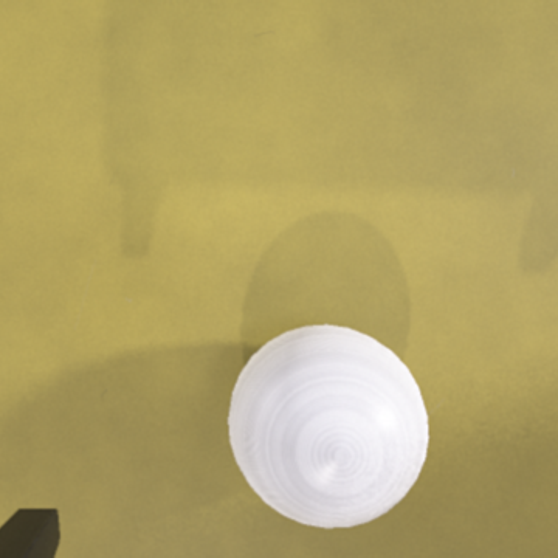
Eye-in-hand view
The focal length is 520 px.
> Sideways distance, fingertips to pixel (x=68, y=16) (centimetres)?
6.7 cm to the left
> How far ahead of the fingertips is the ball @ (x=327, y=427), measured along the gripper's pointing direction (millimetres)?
Roughly 12 mm
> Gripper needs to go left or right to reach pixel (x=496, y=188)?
Right
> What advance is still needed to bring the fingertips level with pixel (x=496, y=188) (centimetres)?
Roughly 6.7 cm
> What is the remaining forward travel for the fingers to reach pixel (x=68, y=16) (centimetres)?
Roughly 8.5 cm
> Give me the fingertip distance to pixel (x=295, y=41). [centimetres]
Roughly 12.9 cm
